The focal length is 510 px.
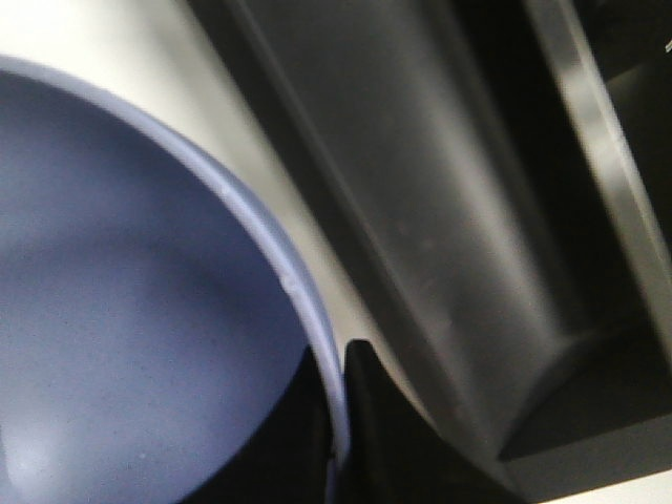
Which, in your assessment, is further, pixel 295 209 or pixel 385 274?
pixel 295 209

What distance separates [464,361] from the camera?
30.5cm

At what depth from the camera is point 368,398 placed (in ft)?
0.288

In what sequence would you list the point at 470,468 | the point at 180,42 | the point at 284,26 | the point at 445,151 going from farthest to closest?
the point at 180,42 > the point at 445,151 > the point at 284,26 > the point at 470,468

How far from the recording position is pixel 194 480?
14.9cm

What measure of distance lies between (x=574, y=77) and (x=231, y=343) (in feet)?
0.581

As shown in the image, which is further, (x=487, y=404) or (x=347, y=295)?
(x=347, y=295)

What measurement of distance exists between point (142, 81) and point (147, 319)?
0.202 m

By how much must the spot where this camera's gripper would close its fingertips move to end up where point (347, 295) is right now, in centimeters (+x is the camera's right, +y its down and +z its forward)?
(0.4, 0.5, 23.3)

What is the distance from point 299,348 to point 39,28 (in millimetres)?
278

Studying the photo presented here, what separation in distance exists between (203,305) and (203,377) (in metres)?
0.022

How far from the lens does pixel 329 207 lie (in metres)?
0.271

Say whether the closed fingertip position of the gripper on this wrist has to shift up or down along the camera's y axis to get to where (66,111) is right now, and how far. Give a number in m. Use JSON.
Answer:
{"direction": "up", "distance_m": 0.063}

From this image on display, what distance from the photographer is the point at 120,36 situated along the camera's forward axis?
303 mm

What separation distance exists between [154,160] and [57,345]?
2.85 inches

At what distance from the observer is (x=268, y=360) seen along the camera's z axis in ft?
0.488

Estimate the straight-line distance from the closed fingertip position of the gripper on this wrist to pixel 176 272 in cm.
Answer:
6.6

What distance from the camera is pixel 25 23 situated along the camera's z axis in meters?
0.303

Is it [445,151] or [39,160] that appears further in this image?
[445,151]

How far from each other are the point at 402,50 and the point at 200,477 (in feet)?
0.704

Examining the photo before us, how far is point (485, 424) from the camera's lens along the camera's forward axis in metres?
0.306

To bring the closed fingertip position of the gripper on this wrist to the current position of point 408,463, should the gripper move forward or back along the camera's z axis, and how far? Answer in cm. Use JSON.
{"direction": "back", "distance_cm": 4.8}

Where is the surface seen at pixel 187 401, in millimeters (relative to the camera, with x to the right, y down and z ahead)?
(-46, 48, 155)

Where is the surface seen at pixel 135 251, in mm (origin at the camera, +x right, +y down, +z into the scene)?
(-61, 3, 154)

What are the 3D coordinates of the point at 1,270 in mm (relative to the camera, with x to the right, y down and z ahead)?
(-100, 9, 153)

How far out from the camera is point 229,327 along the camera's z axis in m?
0.153

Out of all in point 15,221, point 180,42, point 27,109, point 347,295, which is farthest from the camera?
point 347,295
